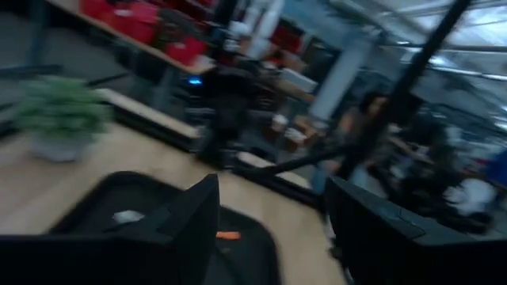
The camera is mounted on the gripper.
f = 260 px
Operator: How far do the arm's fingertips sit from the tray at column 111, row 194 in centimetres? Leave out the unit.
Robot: 44.1
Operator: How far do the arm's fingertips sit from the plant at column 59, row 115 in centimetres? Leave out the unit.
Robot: 44.9
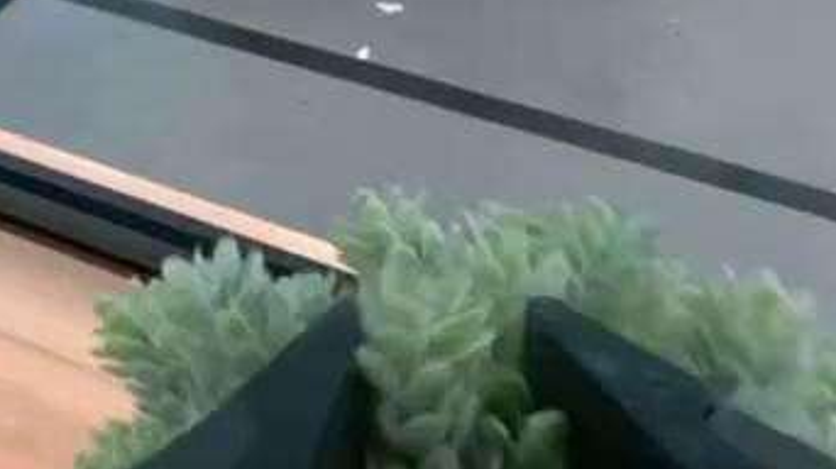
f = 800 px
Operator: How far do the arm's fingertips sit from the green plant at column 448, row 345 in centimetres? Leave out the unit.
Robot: 1.1
